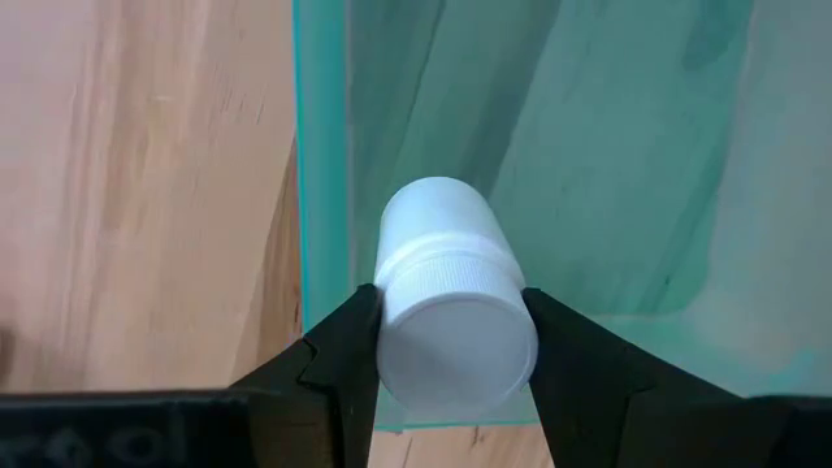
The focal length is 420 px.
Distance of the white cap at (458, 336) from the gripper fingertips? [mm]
~21 mm.
